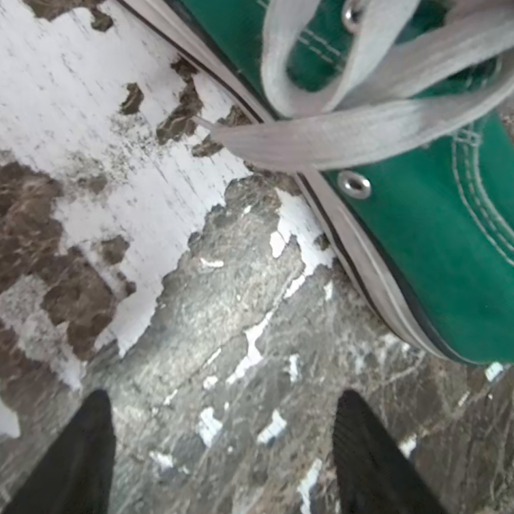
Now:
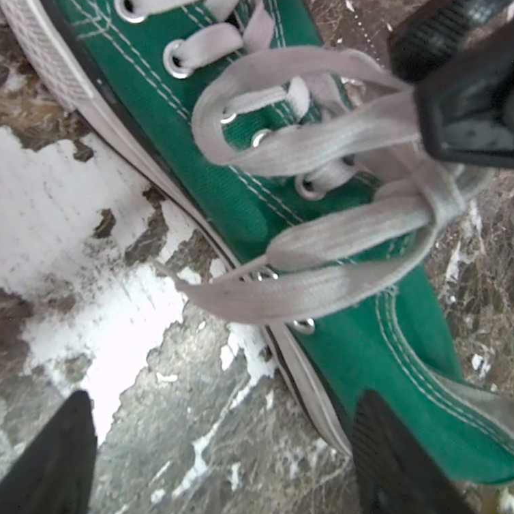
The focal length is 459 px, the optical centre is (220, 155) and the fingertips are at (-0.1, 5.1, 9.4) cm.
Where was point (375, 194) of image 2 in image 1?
[448, 14]
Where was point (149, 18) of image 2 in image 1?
out of view
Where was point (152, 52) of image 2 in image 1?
out of view
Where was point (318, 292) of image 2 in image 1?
[379, 131]
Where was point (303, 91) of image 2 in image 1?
out of view
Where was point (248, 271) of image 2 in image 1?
[292, 116]
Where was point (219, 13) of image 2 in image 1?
out of view
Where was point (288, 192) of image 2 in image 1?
[333, 27]
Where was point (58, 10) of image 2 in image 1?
out of view
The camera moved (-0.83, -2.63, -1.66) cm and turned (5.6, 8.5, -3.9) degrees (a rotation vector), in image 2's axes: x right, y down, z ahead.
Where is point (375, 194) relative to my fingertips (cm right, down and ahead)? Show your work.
In image 1: (448, 14)
Lens distortion: small
Without the rotation = (448, 14) rotated by (-5.6, -8.5, 3.9) degrees = (371, 81)
Disparity in y = 81 - 194 = -113 px
Pixels from centre = 81 - 155 = -74 px
Depth = (focal length × move down - pixels from centre × move ahead) / disparity = (459 × (-2.63) - (-74) × (-1.66)) / (-113) = (-1207.17 - 122.84) / (-113) = -1330.01 / (-113) = 11.8 cm
Right of the camera = (x - centre x) × depth / focal length = (375 - 220) × 11.8 / 459 = 4.0 cm
Down from the camera = (y - centre y) × depth / focal length = (194 - 155) × 11.8 / 459 = 1.0 cm
Offset = (right, down, depth) - fingertips = (4.0, 1.0, 11.8) - (-0.1, 5.1, 9.4) = (4.1, -4.1, 2.4) cm
Would closing now pinch that exact spot? no
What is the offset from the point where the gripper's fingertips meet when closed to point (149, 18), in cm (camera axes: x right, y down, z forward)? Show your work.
In image 1: out of view, so can't triangulate
Depth by eye ≈ 12.1 cm
Right of the camera ≈ -1.9 cm
Down from the camera ≈ -3.4 cm
Offset = (right, down, depth) - fingertips = (-1.9, -3.4, 12.1) - (-0.1, 5.1, 9.4) = (-1.8, -8.5, 2.7) cm
Would closing now pinch that exact spot? no
